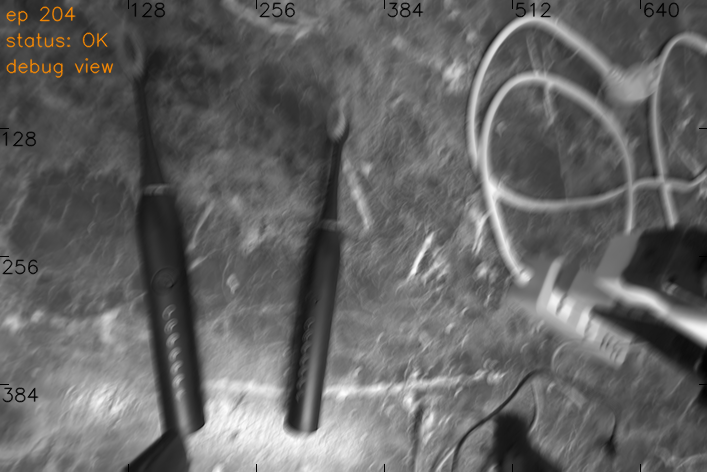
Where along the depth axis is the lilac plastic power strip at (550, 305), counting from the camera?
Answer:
It's about 28.7 centimetres away.
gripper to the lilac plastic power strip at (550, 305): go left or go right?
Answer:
It's right for the lilac plastic power strip at (550, 305).
